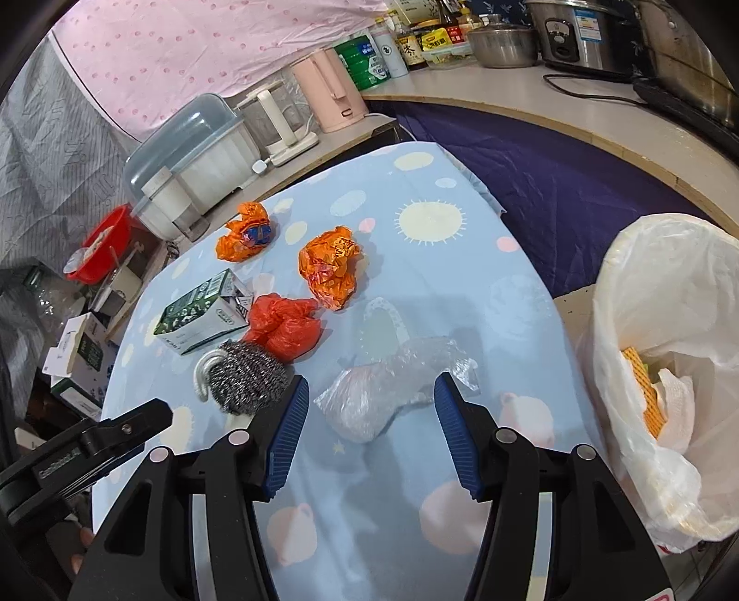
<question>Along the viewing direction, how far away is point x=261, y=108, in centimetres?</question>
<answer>Approx. 56.6 centimetres</answer>
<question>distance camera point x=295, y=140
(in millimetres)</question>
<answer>Approx. 633 millimetres</answer>
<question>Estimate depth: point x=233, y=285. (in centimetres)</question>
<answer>Approx. 26.5 centimetres</answer>
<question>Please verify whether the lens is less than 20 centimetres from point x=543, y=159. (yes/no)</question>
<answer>No</answer>
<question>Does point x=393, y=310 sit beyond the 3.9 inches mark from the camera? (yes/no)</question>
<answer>Yes</answer>
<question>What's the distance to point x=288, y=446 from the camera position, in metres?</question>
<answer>Approx. 0.087 metres</answer>
